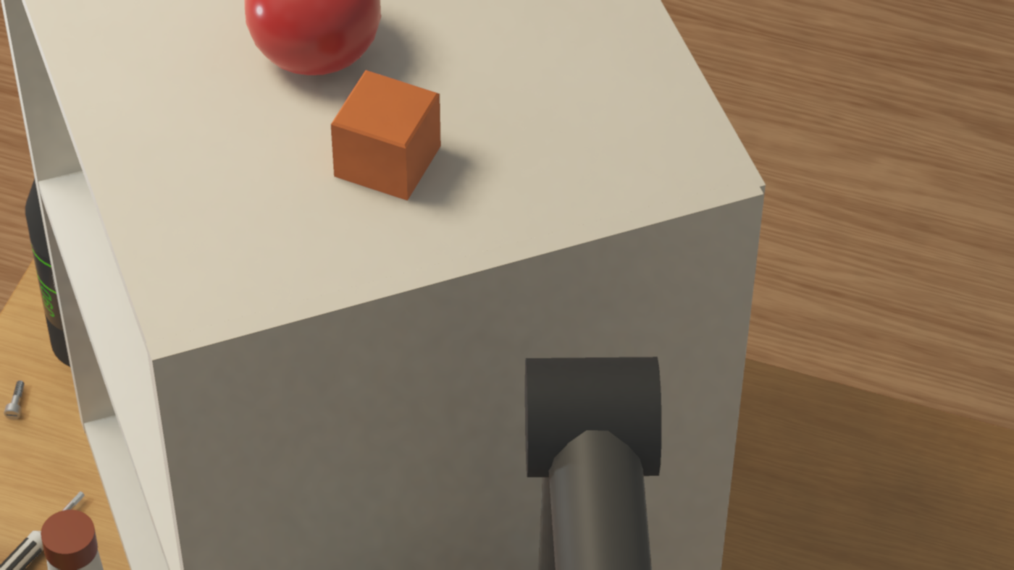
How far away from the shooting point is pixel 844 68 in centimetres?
306.0

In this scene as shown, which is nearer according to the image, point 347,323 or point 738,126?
point 347,323

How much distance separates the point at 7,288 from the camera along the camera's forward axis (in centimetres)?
284.6

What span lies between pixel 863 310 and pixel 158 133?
157.9 centimetres

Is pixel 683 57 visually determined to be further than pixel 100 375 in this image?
No

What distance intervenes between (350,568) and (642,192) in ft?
0.889

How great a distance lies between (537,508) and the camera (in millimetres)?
1465

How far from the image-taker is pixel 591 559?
1.155m

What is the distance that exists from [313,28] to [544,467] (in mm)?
273

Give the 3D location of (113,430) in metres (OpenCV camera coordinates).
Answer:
(-0.266, 0.098, 1.844)

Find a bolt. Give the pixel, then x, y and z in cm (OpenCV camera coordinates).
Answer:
(14,407), at (-33.4, 8.3, 185.6)

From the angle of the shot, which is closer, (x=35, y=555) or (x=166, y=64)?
(x=166, y=64)

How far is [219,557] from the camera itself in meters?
1.396

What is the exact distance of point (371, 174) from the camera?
132.1 cm

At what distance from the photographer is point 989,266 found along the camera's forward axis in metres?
2.873

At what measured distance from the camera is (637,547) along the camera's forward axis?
1.162m

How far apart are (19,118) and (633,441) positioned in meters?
1.928

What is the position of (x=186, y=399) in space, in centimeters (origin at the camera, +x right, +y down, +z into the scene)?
(-15.1, 5.4, 129.1)
